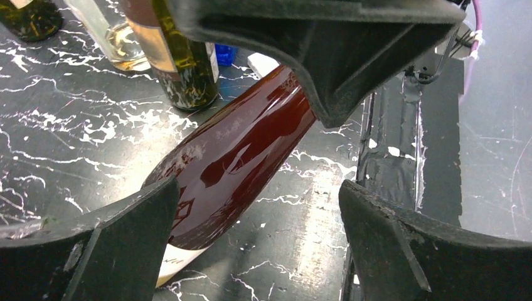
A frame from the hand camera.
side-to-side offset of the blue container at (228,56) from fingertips 4.4 centimeters to the left, roughly.
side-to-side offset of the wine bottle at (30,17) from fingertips 31.3 centimeters to the left, roughly.
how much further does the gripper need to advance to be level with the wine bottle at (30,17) 29.4 centimeters from the fingertips.
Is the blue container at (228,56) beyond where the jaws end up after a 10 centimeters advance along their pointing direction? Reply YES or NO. YES
